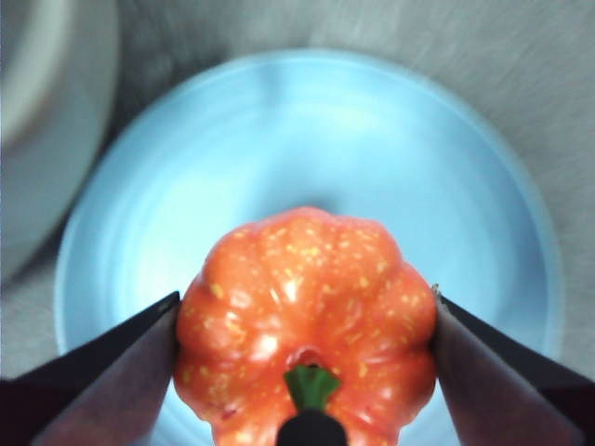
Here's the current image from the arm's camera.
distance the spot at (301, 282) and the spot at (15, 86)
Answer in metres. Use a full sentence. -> The segment joining the spot at (301, 282) and the spot at (15, 86) has a length of 0.09 metres.
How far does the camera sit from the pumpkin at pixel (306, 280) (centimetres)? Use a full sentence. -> From the lens, the pumpkin at pixel (306, 280) is about 10 centimetres away.
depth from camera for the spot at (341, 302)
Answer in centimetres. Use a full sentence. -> In this image, the depth of the spot at (341, 302) is roughly 10 centimetres.
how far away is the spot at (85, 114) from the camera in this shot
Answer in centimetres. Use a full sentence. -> From the viewpoint of this photo, the spot at (85, 114) is 15 centimetres away.
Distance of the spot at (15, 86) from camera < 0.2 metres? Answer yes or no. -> Yes
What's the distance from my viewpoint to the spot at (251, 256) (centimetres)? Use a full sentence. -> The spot at (251, 256) has a depth from the camera of 11 centimetres.
